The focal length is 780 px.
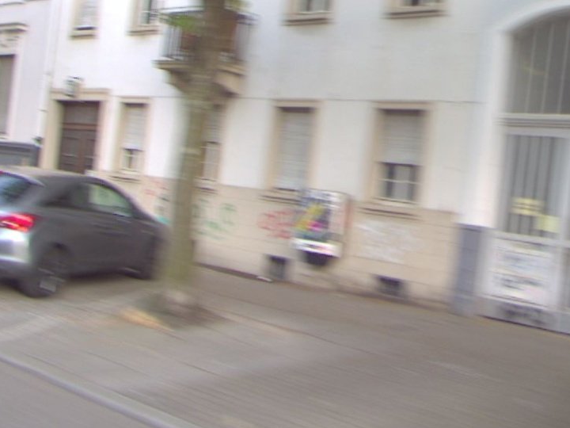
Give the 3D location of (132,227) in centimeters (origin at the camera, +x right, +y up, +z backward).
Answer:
(-210, -19, -1160)

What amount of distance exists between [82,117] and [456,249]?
1155 centimetres

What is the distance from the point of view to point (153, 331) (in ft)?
27.0

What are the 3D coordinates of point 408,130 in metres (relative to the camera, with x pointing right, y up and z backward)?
(2.03, 1.31, -12.61)

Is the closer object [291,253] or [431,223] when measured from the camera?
[431,223]

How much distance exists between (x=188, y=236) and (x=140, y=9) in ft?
35.7

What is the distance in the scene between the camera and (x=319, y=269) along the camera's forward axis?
44.6 feet

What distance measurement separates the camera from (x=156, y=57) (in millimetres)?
17557

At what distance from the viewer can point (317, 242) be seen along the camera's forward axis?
13309 millimetres

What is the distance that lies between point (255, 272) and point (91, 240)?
15.5 ft

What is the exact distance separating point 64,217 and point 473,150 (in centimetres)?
573

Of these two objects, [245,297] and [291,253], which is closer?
[245,297]

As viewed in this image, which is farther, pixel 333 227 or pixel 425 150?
pixel 333 227

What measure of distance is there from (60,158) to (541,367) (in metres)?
15.3

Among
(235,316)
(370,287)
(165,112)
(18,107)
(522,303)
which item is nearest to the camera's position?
(235,316)

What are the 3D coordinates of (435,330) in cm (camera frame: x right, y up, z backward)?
(196, -146, -1000)

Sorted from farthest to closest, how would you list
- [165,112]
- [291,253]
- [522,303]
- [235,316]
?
1. [165,112]
2. [291,253]
3. [522,303]
4. [235,316]

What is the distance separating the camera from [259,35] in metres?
15.2

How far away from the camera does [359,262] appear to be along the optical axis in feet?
42.5

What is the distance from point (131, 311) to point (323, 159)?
551cm

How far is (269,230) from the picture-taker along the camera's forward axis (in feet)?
47.8

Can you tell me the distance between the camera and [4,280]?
36.1 ft

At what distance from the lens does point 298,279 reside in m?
13.9
